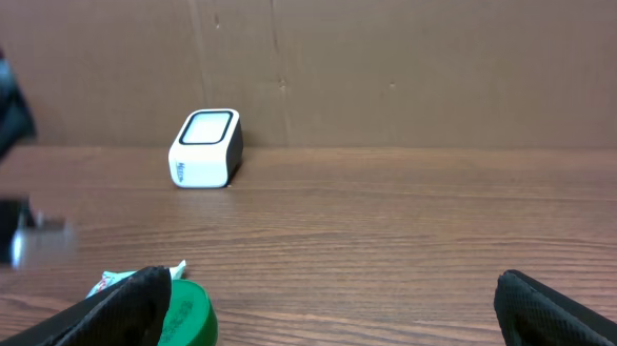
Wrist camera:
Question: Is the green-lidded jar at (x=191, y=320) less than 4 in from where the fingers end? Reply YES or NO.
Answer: NO

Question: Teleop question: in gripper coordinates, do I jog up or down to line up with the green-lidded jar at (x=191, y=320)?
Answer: down

